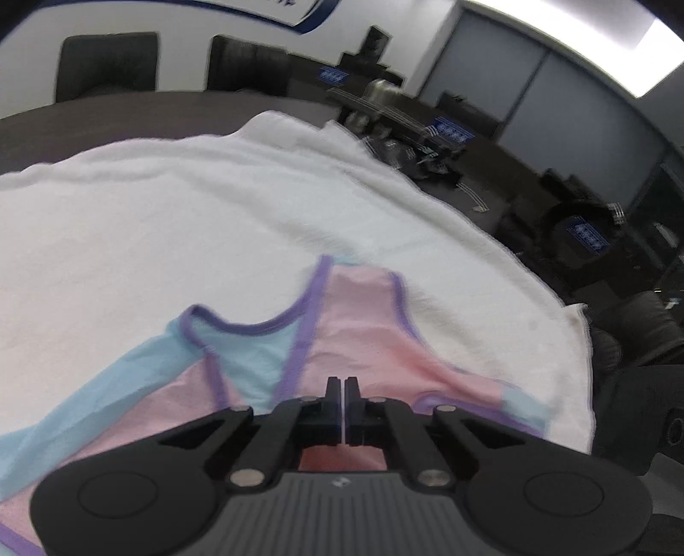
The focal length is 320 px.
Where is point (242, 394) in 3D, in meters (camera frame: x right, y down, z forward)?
(-0.053, 0.045, 0.160)

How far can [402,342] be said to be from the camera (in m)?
0.213

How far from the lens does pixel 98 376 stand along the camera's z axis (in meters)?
0.128

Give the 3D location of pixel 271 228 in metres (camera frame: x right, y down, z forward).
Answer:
(-0.068, -0.077, 0.292)

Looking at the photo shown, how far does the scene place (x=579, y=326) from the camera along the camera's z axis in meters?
0.413

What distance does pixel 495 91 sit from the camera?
2.947 m

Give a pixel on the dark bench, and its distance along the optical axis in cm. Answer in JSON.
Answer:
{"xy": [107, 116], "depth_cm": 37.4}

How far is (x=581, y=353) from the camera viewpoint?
0.384 m

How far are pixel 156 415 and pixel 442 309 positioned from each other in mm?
256

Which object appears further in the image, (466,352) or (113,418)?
(466,352)

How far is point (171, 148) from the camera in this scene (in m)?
0.329

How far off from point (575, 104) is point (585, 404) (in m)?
4.220

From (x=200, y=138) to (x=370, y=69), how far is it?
8.828 feet

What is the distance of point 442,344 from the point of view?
0.881 ft

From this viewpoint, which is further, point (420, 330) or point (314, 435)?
point (420, 330)

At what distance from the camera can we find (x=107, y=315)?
15.9cm

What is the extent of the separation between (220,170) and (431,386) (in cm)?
32.4

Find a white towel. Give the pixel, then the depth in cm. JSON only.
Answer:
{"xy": [171, 222], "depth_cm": 24.1}

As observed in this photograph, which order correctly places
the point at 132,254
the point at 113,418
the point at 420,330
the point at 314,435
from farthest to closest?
the point at 420,330
the point at 132,254
the point at 113,418
the point at 314,435
